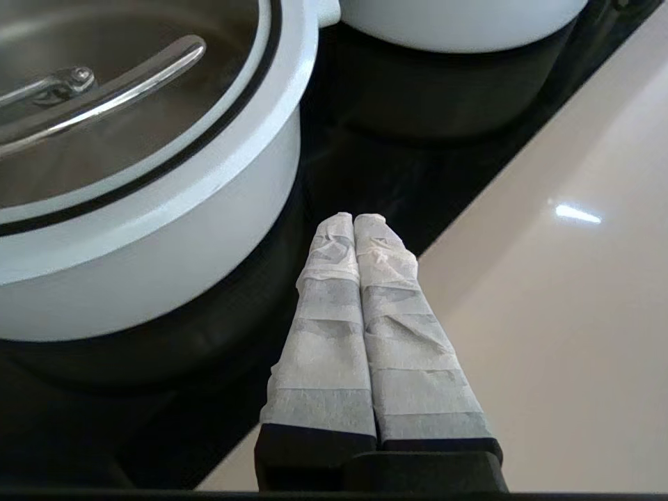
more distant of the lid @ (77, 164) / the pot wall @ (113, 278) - The lid
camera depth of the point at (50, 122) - 16.0 cm
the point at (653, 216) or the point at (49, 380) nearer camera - The point at (49, 380)
